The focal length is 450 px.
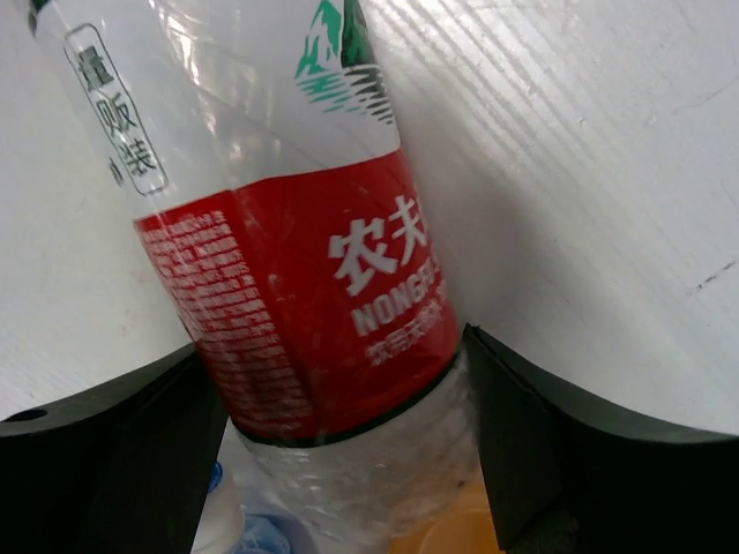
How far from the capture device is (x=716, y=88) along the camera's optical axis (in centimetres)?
11.7

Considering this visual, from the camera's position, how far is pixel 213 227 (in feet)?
0.27

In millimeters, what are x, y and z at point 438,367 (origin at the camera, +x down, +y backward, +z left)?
(20, -107, -16)

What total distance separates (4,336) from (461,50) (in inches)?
7.38

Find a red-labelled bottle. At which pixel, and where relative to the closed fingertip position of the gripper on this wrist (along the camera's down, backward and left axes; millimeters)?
[300,289], offset (-16, 61, 7)

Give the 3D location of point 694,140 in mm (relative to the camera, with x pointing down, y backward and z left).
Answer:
(-39, -122, -88)

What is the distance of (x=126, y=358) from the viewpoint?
0.17 meters

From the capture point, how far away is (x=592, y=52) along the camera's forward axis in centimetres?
11.6

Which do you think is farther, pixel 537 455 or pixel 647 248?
pixel 647 248

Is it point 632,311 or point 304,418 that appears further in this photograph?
point 632,311

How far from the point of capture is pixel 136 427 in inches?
3.26

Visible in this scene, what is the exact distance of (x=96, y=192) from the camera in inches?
5.62

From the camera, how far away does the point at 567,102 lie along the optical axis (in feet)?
0.40

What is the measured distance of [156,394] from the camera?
91mm

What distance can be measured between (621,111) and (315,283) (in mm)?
97

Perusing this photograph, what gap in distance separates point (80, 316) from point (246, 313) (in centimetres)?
10.8

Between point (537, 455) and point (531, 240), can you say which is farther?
point (531, 240)

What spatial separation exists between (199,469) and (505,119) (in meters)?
0.12
